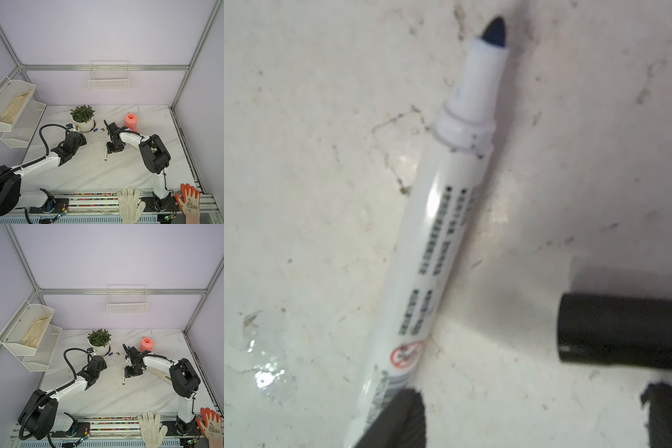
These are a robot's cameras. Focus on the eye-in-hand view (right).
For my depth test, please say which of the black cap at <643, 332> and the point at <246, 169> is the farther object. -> The point at <246, 169>
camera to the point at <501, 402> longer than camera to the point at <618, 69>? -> Yes
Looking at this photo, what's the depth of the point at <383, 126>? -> Roughly 0.100 m
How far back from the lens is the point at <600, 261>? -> Roughly 0.091 m
